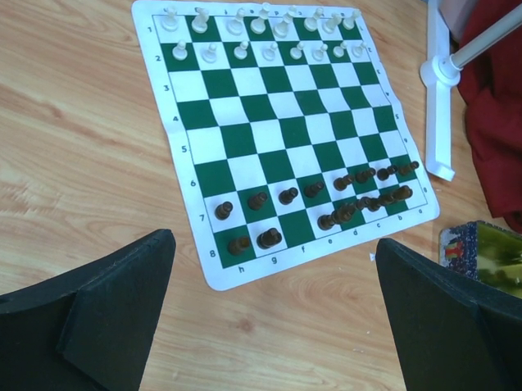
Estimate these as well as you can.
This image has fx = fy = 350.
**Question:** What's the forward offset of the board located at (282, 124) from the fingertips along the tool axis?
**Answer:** about 25.7 centimetres

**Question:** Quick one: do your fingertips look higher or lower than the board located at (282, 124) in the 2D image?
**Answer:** lower

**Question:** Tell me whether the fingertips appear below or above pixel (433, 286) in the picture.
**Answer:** above

